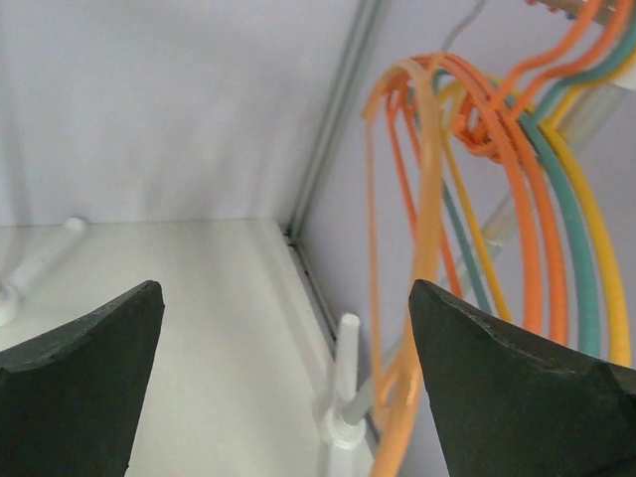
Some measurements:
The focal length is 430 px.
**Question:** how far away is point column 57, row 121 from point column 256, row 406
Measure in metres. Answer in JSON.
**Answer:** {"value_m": 0.48}

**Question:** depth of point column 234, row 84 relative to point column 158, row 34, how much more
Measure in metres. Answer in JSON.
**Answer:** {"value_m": 0.09}

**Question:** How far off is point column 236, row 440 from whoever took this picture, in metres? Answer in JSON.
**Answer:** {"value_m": 0.53}

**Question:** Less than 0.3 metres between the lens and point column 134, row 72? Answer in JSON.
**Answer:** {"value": false}

